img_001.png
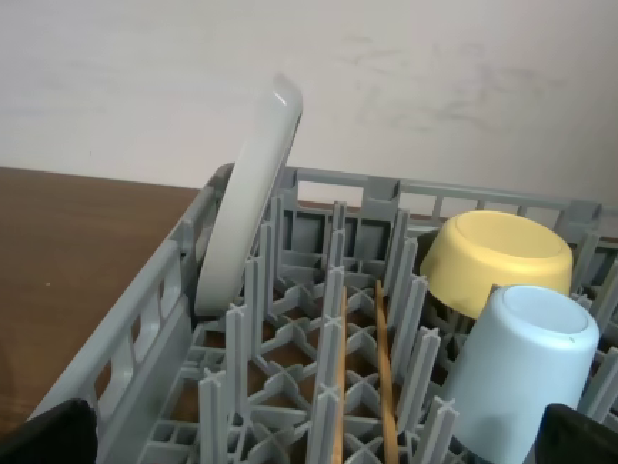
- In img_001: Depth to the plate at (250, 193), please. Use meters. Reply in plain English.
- Close to 0.261 metres.
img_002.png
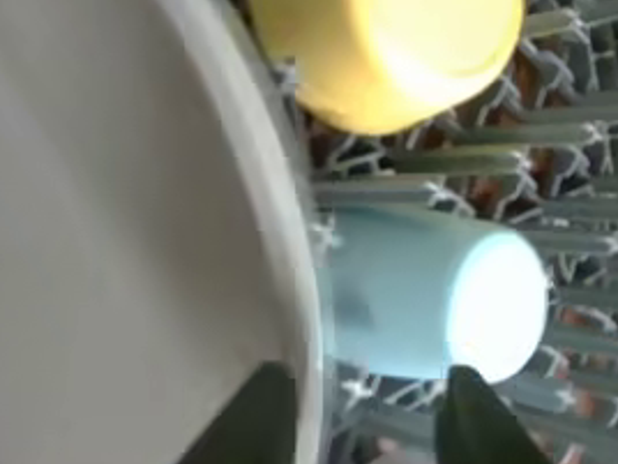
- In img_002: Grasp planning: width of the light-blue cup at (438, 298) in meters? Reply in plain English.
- Maybe 0.083 metres.
